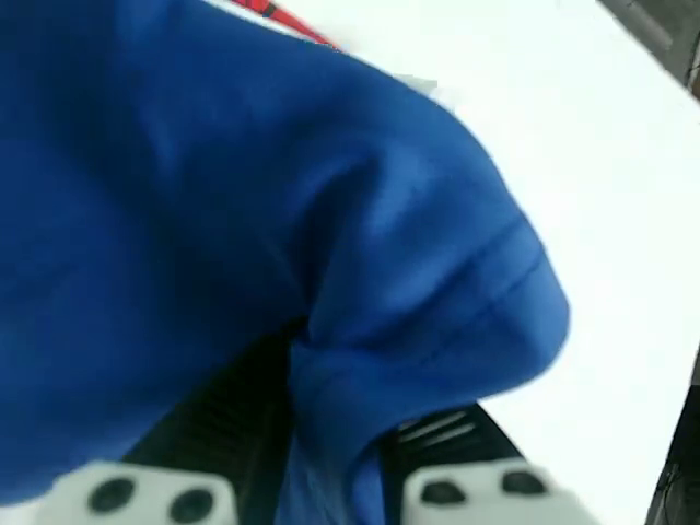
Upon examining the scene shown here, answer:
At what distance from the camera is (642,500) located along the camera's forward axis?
0.342 metres

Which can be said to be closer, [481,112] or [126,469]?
[126,469]

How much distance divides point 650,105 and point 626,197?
0.063 meters

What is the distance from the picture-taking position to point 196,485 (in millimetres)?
74

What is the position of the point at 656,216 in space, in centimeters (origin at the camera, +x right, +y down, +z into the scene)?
(19.7, -3.1, 33.1)

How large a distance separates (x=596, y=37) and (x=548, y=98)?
0.055 m

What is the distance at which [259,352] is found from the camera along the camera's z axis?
115 millimetres

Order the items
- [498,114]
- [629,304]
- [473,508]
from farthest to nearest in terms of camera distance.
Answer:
[629,304] → [498,114] → [473,508]

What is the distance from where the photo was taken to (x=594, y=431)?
0.317m

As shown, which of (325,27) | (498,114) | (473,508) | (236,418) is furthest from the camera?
(498,114)

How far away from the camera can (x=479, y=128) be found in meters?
0.267

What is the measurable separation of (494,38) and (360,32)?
8.0cm

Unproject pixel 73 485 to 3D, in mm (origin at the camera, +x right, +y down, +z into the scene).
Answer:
(-42, 33, 73)

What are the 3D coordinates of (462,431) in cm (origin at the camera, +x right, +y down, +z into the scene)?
(1.8, 3.1, 9.0)

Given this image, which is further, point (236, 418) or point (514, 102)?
point (514, 102)

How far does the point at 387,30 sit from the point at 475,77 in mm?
55

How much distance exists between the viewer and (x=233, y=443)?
0.289 ft

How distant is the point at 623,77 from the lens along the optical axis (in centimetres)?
31.0

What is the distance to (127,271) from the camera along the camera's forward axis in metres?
0.154

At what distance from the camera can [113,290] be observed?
0.507 ft

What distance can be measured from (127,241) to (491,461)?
0.123 m

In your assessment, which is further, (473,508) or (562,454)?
(562,454)

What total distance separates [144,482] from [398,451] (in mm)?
40
